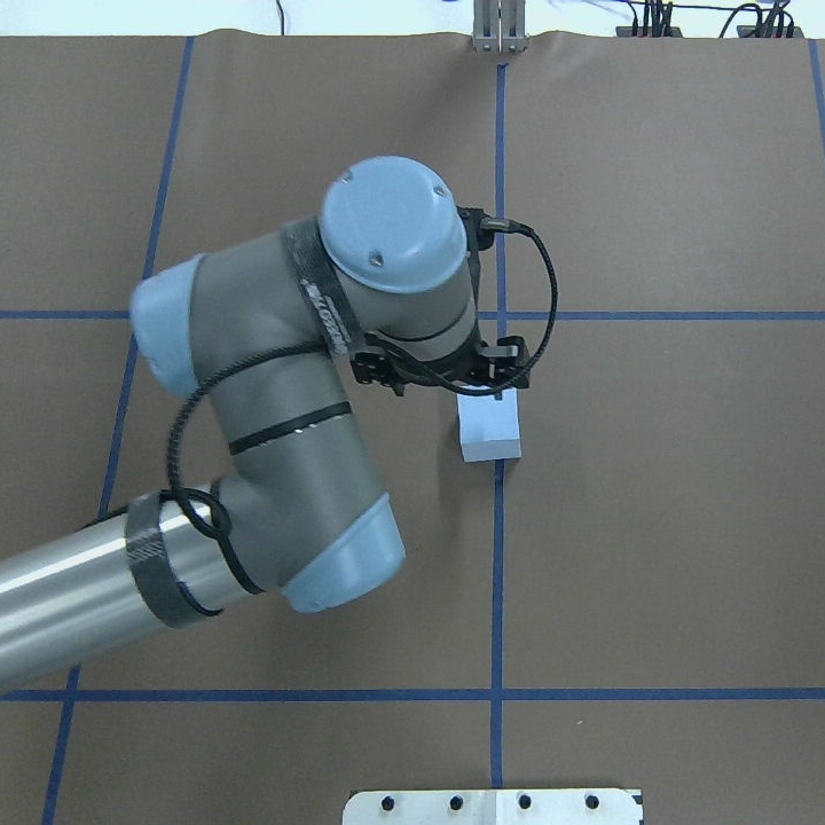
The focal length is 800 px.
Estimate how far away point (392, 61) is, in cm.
102.7
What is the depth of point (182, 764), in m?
0.73
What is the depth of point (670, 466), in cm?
83.8
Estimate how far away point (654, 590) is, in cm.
79.2
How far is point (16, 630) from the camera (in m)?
0.44
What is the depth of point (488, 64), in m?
1.02
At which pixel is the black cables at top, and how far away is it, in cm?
(649, 20), 114.0 cm
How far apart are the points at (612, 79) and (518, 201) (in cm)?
22.2
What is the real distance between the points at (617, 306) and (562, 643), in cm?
37.2
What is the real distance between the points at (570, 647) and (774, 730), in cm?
20.3
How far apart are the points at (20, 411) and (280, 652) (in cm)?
39.0
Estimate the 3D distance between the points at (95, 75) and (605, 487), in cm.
82.4
